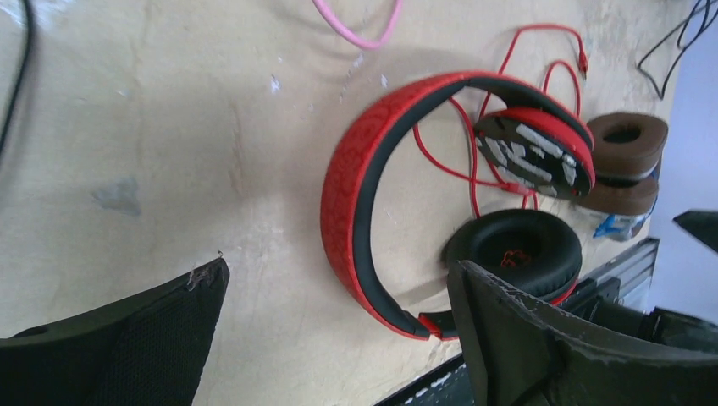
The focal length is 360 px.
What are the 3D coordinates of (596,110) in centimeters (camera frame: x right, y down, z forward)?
(26.8, -11.1, 41.6)

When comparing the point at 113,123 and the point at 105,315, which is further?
the point at 113,123

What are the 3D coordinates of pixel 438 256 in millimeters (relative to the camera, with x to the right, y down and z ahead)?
(58, 39, 285)

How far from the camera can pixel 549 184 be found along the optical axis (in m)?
0.259

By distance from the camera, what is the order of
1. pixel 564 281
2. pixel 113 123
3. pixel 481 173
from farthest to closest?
pixel 481 173, pixel 564 281, pixel 113 123

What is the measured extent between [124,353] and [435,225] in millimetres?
223

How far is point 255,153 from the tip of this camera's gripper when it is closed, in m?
0.076

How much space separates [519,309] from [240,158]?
5.45 inches

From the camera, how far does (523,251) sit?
0.268m

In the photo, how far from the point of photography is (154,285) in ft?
0.533

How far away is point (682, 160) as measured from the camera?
614mm

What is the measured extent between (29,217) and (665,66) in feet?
2.381

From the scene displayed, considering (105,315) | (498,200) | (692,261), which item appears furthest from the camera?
(692,261)

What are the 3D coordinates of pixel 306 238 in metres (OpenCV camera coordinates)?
(-0.033, 0.019, 0.208)

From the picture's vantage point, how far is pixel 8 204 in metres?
0.128

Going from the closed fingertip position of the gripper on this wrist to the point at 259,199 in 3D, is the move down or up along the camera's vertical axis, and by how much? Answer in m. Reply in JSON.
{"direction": "up", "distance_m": 0.029}

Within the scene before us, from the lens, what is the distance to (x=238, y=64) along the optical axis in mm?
167

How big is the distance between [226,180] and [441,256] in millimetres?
178

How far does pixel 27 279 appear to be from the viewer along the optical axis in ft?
0.444

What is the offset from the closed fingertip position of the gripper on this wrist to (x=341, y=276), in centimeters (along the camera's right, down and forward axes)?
(-0.5, 1.4, 5.6)

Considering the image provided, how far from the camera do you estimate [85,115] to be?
13.7 centimetres

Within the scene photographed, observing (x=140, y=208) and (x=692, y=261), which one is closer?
(x=140, y=208)

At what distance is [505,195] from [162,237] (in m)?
0.275

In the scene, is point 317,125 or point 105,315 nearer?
point 105,315

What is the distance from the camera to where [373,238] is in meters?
0.239

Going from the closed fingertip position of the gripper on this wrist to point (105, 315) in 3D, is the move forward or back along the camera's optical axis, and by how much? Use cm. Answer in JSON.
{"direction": "back", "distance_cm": 6.3}

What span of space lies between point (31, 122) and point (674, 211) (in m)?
0.835
